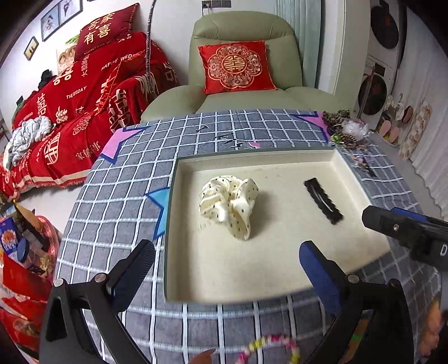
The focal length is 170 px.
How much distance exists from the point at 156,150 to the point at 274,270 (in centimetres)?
31.5

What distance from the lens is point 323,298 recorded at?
0.065 metres

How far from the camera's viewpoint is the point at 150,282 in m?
0.176

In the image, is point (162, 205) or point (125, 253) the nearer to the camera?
point (125, 253)

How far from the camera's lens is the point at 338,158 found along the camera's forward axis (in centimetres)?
26.7

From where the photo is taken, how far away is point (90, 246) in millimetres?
203

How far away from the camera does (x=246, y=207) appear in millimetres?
184

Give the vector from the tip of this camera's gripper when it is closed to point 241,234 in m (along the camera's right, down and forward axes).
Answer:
(0.019, 0.017, 0.071)

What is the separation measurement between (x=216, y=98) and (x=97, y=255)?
2.793 ft

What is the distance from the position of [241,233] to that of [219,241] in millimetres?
29

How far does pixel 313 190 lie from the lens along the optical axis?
238 mm

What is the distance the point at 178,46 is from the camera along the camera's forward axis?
108.8 centimetres

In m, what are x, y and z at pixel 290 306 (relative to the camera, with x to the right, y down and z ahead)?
(0.073, 0.129, 0.153)

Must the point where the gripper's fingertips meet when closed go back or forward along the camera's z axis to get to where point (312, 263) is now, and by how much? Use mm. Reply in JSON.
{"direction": "back", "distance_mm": 46}

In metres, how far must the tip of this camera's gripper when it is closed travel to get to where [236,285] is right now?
0.082

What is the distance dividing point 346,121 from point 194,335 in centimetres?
52.2

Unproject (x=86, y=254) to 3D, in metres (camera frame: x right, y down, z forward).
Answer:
(-0.221, 0.098, 0.193)

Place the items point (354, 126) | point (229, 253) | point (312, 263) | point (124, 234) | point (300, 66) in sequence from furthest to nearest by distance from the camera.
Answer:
1. point (300, 66)
2. point (354, 126)
3. point (124, 234)
4. point (229, 253)
5. point (312, 263)

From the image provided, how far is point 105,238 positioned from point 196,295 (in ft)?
0.549

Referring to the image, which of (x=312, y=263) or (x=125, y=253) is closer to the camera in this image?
(x=312, y=263)

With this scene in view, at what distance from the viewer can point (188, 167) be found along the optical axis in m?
0.275

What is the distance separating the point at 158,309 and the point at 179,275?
0.052 metres

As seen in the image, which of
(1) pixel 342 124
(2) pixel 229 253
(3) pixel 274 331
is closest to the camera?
(3) pixel 274 331

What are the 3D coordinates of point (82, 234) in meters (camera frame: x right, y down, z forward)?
(-0.246, 0.073, 0.215)

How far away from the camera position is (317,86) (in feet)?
3.350

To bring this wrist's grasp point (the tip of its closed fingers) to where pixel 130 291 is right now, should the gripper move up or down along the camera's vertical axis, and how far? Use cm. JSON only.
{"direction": "down", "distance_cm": 1.7}
